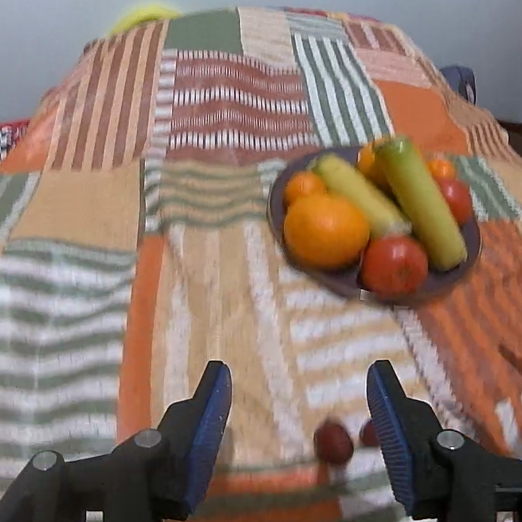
Horizontal move in the image needed to bring the dark plate near (344, 282) to the patchwork striped cloth near (115, 255): left.
The large orange near (324, 231), when compared with the patchwork striped cloth near (115, 255) in the photo, sits on the right.
